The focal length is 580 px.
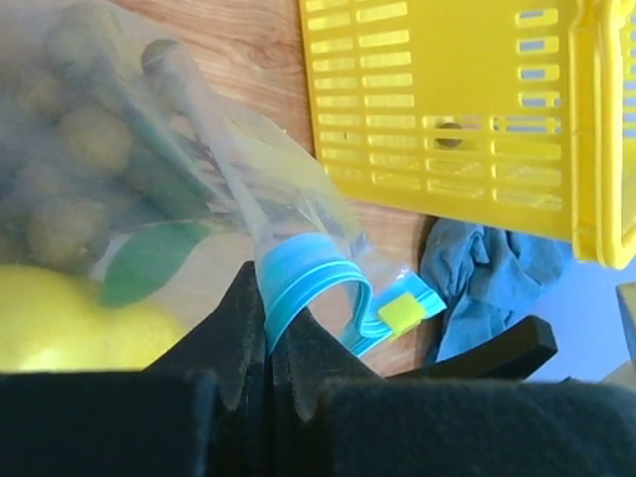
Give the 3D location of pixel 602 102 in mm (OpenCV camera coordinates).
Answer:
(152, -73, 316)

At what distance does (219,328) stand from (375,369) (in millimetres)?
520

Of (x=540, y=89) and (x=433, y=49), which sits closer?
(x=540, y=89)

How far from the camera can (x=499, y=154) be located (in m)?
0.373

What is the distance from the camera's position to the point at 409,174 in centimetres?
42.6

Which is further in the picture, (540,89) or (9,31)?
(540,89)

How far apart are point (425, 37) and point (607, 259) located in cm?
17.8

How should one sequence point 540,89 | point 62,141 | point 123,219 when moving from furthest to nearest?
1. point 540,89
2. point 62,141
3. point 123,219

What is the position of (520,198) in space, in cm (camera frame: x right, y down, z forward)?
(12.6, -2.5, 37.2)

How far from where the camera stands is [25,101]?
0.291 meters

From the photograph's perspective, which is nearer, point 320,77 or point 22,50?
point 22,50

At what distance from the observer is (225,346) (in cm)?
9.2

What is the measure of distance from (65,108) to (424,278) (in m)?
0.448

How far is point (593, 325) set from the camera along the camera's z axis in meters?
0.747

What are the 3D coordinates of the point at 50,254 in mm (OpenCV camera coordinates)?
(-124, 8, 258)

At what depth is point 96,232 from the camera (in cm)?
26.1

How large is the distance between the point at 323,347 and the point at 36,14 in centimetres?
29.3

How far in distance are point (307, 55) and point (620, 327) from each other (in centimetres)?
52.3

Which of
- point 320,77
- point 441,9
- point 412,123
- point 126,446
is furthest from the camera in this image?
point 320,77

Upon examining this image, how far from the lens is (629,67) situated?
570mm

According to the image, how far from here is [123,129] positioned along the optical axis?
0.928ft

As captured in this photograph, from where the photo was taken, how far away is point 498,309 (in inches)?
26.77

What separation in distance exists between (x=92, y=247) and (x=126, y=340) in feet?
0.266
